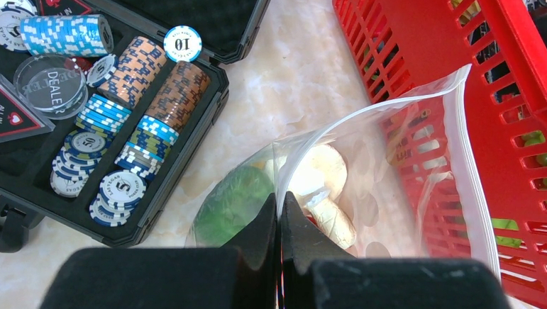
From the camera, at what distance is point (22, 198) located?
0.912ft

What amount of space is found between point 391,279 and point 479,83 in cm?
23.6

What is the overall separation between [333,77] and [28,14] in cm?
34.3

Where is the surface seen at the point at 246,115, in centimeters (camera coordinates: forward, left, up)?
(38.3, 3.3, 4.8)

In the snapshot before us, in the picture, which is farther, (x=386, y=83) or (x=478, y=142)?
(x=386, y=83)

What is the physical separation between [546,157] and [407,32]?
0.515 ft

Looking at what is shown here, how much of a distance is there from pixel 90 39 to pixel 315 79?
0.257 metres

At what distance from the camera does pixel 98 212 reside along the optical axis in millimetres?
287

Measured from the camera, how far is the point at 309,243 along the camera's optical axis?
0.087m

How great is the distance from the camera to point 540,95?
17.1cm

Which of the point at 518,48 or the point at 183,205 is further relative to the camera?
the point at 183,205

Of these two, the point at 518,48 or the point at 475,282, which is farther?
the point at 518,48

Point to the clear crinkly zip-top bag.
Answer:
(401, 173)

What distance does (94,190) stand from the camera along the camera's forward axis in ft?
0.953

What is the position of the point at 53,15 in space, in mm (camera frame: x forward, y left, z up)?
(302, 213, 135)

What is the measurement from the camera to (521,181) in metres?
0.203

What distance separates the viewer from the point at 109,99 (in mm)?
309

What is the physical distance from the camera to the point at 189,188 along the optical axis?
35.3 cm

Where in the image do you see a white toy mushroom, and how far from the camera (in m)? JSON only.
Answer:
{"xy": [323, 174], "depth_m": 0.243}
